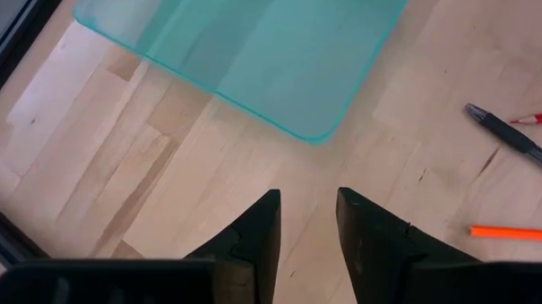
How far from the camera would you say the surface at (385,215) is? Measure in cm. 7.9 cm
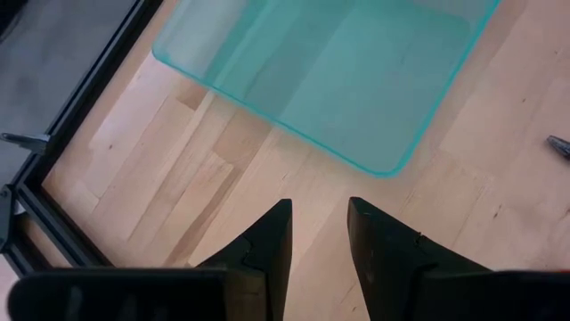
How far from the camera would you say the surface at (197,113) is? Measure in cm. 32.5 cm
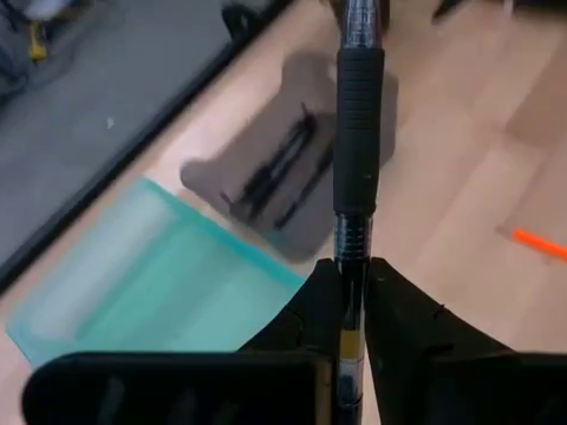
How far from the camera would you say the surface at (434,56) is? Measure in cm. 46.1 cm
